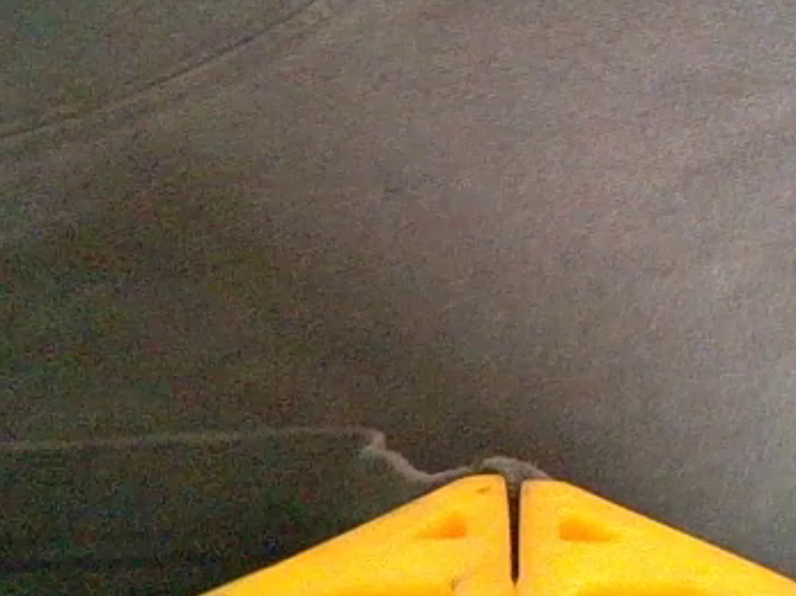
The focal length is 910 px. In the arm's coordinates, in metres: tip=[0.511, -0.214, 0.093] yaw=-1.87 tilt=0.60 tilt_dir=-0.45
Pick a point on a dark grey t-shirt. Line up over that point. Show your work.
Dark grey t-shirt: pixel (680, 99)
Where the gripper would land: (463, 429)
Error right in the picture ≈ 0.044 m
Error up in the picture ≈ 0.065 m
Picture right, in the arm's axes = (cos(yaw), sin(yaw)) = (cos(-1.87), sin(-1.87)) = (-0.295, -0.956)
Picture up, in the arm's axes = (-sin(yaw), cos(yaw)) = (0.956, -0.295)
Move = error right × picture right + error up × picture up = 0.044 × (-0.295, -0.956) + 0.065 × (0.956, -0.295) = (0.049, -0.061) m
New position = tip + move = (0.511, -0.214) + (0.049, -0.061) = (0.560, -0.275) m
Distance to move = √(0.049² + (-0.061)²) = 0.078 m
Lined up before the move (within 0.02 m)? 0.078 ≥ 0.02, so no
